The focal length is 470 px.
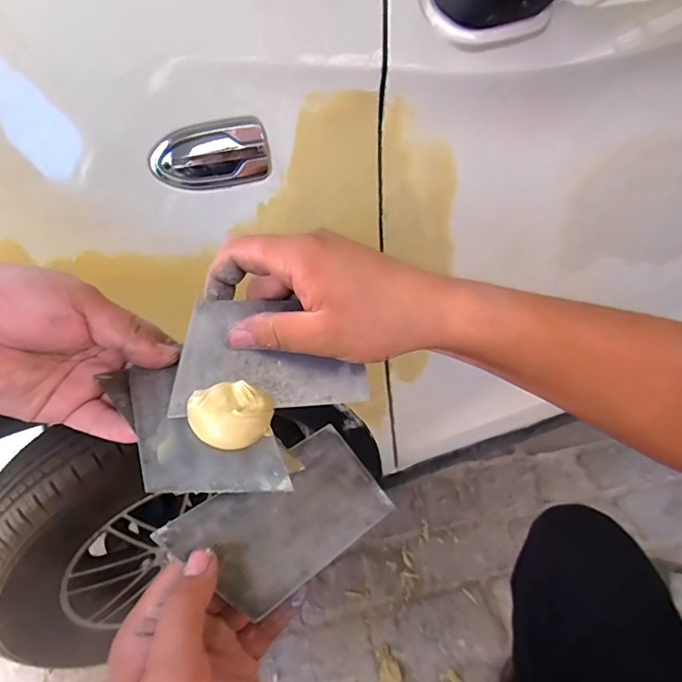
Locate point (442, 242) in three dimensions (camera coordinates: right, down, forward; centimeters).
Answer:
(12.6, -12.1, 57.4)

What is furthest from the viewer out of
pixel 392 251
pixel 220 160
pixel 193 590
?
pixel 392 251

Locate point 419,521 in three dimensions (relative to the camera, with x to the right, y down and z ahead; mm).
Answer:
(186, 428, 1104)

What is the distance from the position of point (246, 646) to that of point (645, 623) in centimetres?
49.2

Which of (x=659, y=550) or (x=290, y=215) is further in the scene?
(x=659, y=550)

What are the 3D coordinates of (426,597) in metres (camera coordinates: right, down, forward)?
(0.180, 0.539, 0.980)

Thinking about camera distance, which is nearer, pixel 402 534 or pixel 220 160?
pixel 220 160

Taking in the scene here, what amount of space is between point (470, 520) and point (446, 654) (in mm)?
286

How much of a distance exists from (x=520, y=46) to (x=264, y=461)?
0.544 meters

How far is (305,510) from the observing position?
313mm

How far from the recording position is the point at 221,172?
462mm

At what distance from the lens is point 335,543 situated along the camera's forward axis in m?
0.305

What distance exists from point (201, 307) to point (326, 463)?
138 mm

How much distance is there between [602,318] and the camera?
289mm

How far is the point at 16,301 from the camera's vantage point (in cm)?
25.0

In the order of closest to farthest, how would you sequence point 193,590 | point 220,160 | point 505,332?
point 193,590, point 505,332, point 220,160

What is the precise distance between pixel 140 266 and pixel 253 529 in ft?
0.993

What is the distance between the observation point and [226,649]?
27.3 cm

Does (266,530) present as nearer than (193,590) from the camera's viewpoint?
No

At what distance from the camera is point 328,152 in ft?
1.610

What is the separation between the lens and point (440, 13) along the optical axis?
46.5 cm

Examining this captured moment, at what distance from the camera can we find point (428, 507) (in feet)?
3.694

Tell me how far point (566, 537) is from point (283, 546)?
0.453 m
